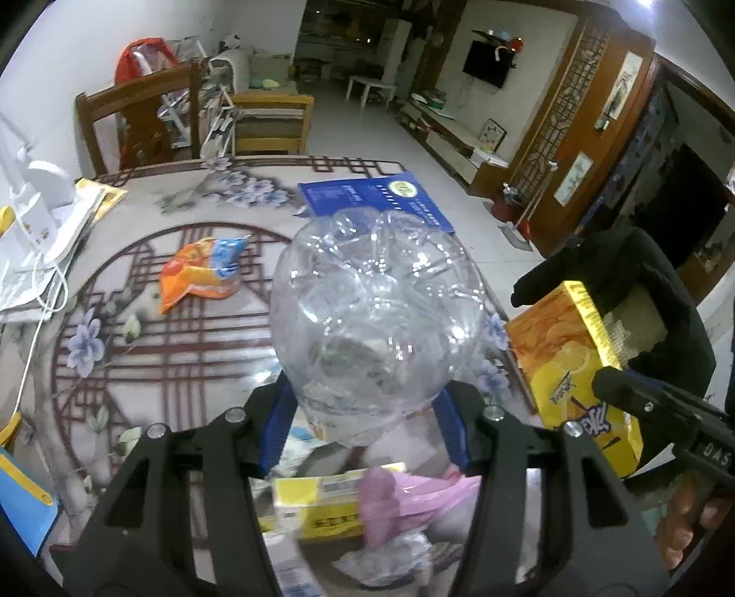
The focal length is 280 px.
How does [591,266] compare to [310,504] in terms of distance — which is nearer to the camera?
[310,504]

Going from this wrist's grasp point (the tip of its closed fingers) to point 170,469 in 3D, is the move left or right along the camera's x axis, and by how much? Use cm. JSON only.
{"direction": "left", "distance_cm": 5.3}

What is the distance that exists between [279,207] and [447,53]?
4.048 m

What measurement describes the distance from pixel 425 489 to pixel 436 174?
275.8 centimetres

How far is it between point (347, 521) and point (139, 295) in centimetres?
35.2

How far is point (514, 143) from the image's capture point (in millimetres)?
2226

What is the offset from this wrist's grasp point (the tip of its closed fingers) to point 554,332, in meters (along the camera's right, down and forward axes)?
(0.113, -0.008, 0.010)

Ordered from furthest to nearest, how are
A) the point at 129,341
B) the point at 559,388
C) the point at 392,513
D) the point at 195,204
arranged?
the point at 195,204 > the point at 129,341 > the point at 392,513 > the point at 559,388

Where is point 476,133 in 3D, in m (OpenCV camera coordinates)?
(1.258, -1.754, 2.690)

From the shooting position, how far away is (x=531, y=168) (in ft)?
6.770

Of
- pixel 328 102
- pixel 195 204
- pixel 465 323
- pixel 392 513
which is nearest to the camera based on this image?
pixel 465 323

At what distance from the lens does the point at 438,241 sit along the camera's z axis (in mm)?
93

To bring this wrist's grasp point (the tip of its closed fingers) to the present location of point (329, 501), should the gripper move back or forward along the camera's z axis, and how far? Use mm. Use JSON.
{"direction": "forward", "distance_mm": 52}

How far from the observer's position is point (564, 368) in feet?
0.438

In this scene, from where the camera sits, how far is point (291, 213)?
0.449 meters

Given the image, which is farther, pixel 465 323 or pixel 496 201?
pixel 496 201

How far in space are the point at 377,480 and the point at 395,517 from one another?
0.037 meters

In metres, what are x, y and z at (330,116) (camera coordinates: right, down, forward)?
(-0.424, -2.114, 3.014)

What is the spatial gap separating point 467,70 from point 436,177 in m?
1.627

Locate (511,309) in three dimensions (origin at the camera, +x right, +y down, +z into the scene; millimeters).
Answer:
(894, 131, 1571)

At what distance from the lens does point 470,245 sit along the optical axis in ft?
6.175

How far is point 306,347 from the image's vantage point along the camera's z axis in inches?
3.12

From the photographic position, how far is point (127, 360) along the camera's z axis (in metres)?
0.228

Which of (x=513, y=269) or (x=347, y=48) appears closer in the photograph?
(x=513, y=269)

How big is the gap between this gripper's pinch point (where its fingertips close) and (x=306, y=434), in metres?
0.143

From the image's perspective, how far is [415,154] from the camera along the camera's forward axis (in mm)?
2775

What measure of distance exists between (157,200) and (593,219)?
9.077ft
